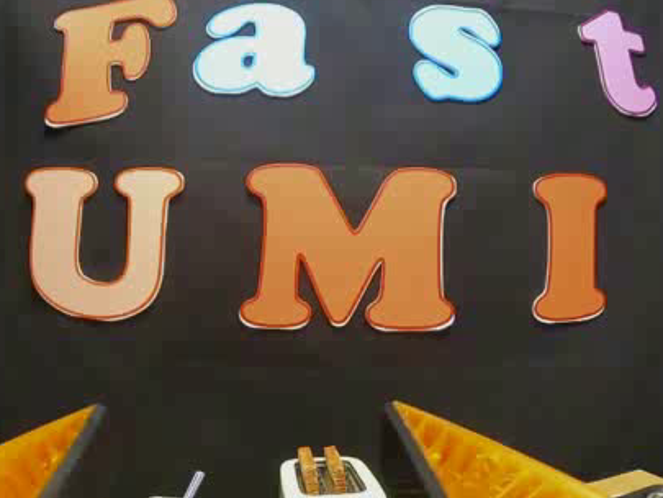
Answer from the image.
A string stretched from pixel (246, 195) to pixel (619, 333) would measure seventy-four centimetres.
The distance from the camera to pixel (241, 74) is ninety-one centimetres.
Looking through the camera, pixel (246, 195) is about eighty-six centimetres away.
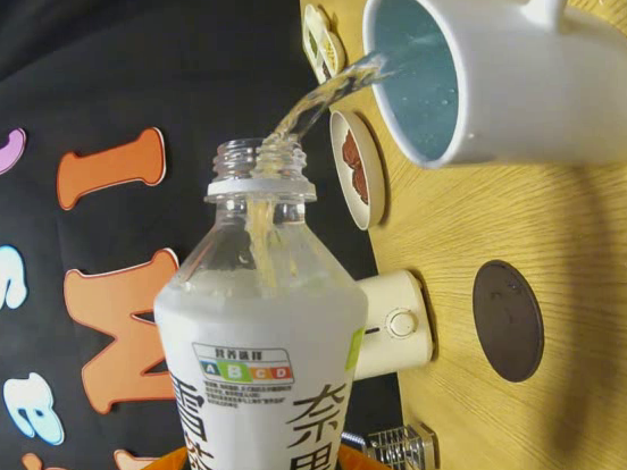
A string stretched from pixel (55, 91) to the round dark coaster located at (507, 320) would measure one hundred eighteen centimetres.
The distance from the camera to pixel (183, 156) is seventy-four centimetres.
Looking through the camera, the round dark coaster located at (507, 320) is about twenty-five centimetres away.
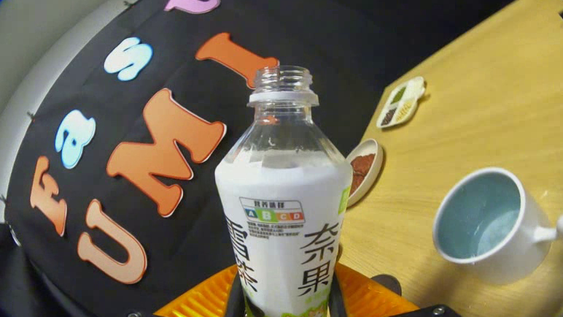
A string stretched from the small white divided tray located at (402, 103) to pixel (169, 182) would measure sixty-nine centimetres.
The distance from the camera to the small white divided tray located at (402, 103) is fifty-six centimetres.
Looking through the camera, pixel (206, 26) is about seventy-six centimetres away.
